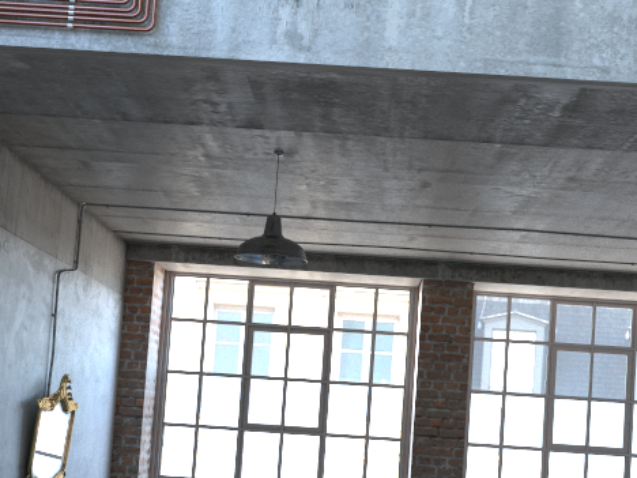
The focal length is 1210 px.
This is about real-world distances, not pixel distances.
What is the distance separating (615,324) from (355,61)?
9.58 m

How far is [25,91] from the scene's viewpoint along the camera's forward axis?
552 cm

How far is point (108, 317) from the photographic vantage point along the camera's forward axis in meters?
12.4

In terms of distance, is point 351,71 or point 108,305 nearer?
point 351,71

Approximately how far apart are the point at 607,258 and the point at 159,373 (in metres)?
5.14

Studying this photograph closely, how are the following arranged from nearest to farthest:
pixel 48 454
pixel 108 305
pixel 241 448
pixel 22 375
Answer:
1. pixel 22 375
2. pixel 48 454
3. pixel 108 305
4. pixel 241 448

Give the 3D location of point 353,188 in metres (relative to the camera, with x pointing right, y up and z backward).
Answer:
(0.27, 0.39, -9.48)

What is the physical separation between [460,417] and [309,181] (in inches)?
175

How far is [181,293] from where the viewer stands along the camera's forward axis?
1390 cm

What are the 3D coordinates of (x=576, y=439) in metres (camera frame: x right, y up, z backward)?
(2.92, -2.26, -13.46)

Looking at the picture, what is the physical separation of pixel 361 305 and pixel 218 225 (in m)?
2.73

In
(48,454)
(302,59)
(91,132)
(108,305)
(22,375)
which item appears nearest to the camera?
(302,59)

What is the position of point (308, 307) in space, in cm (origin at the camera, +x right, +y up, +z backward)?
(-12, -78, -1382)

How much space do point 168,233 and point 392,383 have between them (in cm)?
318

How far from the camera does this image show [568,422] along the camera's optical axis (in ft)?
44.3

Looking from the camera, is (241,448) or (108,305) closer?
(108,305)

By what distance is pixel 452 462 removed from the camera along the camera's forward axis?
1271 centimetres

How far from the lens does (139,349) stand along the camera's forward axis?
13030 mm

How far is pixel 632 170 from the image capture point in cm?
823

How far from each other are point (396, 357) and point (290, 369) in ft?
4.00

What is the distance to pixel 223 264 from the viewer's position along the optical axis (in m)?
13.1

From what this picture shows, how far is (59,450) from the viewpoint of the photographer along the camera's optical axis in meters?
10.4

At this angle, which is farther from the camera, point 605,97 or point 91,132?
point 91,132
